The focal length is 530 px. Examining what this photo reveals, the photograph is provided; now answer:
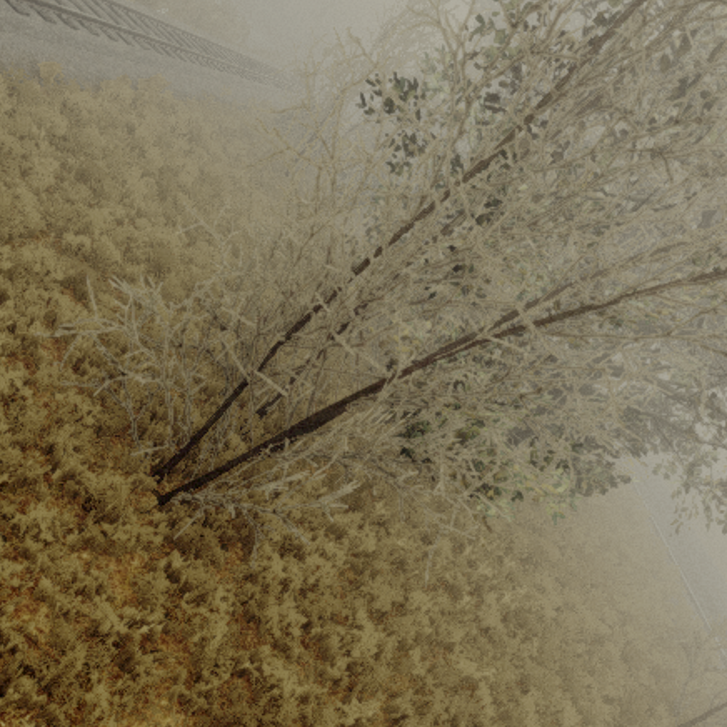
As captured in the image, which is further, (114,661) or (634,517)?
(634,517)

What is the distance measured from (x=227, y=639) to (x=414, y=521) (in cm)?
543

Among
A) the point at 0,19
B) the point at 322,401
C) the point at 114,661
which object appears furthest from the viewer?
the point at 0,19

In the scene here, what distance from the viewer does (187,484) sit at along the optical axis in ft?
21.2

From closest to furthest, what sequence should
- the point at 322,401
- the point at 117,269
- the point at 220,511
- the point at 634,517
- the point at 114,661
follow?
the point at 114,661 < the point at 220,511 < the point at 117,269 < the point at 322,401 < the point at 634,517

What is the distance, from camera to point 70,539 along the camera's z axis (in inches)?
206

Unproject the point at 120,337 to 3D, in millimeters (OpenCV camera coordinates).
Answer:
(-3672, -350, 8044)

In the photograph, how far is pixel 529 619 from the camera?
33.2ft

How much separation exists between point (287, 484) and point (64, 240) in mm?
5289

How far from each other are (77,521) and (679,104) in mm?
8890

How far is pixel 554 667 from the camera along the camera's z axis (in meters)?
9.67

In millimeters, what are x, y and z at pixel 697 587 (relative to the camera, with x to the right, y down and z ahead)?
(14702, 9970, 22950)

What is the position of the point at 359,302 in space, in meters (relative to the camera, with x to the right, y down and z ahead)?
(-0.05, -0.52, 4.92)

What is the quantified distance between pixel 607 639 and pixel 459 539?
224 inches

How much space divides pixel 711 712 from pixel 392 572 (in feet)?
27.7

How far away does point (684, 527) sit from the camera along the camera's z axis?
3096cm

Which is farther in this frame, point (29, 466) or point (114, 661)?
point (29, 466)

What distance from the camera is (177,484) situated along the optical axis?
705 centimetres

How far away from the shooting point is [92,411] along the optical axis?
267 inches

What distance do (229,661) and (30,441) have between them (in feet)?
10.3

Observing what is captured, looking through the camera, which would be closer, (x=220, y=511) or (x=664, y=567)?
(x=220, y=511)

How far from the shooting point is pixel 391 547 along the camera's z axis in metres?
8.44

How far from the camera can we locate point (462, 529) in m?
11.2
